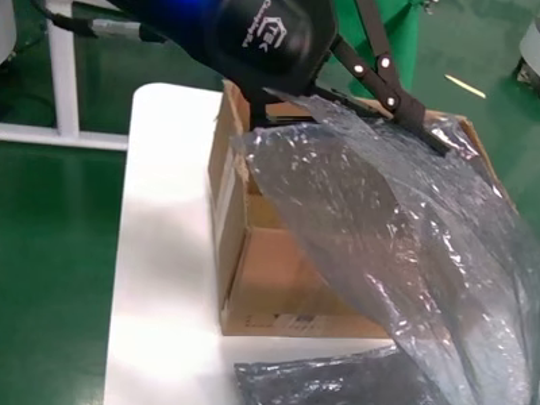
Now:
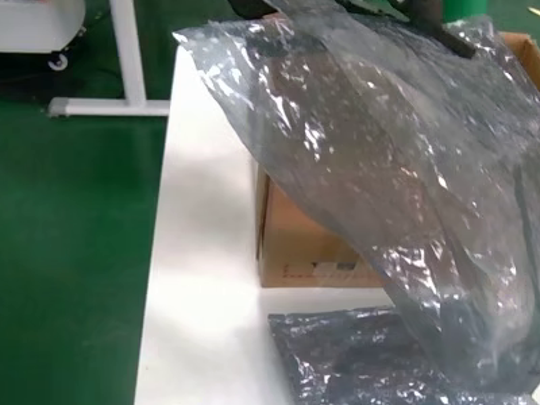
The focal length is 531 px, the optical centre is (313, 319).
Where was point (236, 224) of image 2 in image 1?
[196, 272]
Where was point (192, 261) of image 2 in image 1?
[153, 307]
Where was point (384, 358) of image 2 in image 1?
out of view
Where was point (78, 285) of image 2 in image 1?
[0, 318]
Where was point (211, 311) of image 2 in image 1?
[173, 357]
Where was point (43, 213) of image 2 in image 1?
out of view
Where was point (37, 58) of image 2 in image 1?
out of view
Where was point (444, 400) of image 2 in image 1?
out of view
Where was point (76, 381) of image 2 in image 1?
out of view
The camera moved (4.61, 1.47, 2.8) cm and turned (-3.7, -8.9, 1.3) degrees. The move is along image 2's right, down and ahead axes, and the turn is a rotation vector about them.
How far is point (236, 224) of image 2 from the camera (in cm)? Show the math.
Match in image 1: (196, 272)
Lens distortion: small
Without the rotation = (196, 272) rotated by (3.7, 8.9, -1.3) degrees = (278, 240)
Shift in x = 278 − 236 = 42 px
Pixels from centre = 278 − 313 = -35 px
Depth = (focal length × move right − pixels from centre × move ahead) ÷ shift = (531 × 4.61 − (-35) × 2.8) ÷ 42 = (2447.91 − (-98)) ÷ 42 = 2545.91 ÷ 42 = 60.6 cm
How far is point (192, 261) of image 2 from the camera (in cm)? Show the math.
Match in image 1: (153, 307)
Lens distortion: small
Without the rotation = (153, 307) rotated by (3.7, 8.9, -1.3) degrees = (239, 276)
Shift in x = 239 − 192 = 47 px
Pixels from centre = 239 − 313 = -74 px
Depth = (focal length × move right − pixels from centre × move ahead) ÷ shift = (531 × 4.61 − (-74) × 2.8) ÷ 47 = (2447.91 − (-207.2)) ÷ 47 = 2655.11 ÷ 47 = 56.5 cm
